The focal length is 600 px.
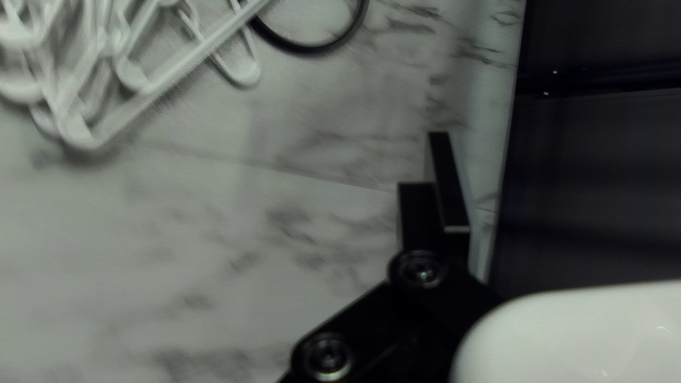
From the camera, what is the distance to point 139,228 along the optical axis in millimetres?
403

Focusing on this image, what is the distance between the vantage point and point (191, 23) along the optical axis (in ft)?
1.380

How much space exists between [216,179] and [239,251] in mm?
58

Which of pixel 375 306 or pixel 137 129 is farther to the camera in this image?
pixel 137 129

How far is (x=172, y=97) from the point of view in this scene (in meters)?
0.414

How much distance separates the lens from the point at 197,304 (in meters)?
0.435

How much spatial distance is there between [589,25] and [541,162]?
0.674 feet

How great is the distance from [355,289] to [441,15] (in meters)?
0.295

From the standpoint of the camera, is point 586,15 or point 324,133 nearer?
point 324,133

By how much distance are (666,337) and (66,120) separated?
0.365 meters

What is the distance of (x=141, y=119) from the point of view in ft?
1.309

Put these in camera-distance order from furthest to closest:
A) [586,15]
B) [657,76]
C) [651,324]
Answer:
[586,15]
[657,76]
[651,324]

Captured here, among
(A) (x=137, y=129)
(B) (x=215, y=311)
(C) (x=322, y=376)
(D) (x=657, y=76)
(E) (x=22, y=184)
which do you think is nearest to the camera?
(C) (x=322, y=376)

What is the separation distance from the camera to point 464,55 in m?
0.642

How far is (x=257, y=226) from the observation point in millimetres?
466

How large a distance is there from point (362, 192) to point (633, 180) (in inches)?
17.06

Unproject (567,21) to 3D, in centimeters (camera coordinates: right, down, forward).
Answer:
(32.9, -24.7, 84.5)

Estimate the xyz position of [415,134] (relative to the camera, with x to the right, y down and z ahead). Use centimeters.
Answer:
(7.5, -5.7, 58.8)

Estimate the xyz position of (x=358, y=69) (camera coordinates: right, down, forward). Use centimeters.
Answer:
(1.7, -10.9, 53.4)

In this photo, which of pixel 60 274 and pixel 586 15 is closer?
pixel 60 274

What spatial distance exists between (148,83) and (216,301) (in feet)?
0.530

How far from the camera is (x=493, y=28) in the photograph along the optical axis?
2.222 feet

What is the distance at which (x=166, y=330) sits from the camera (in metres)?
0.421
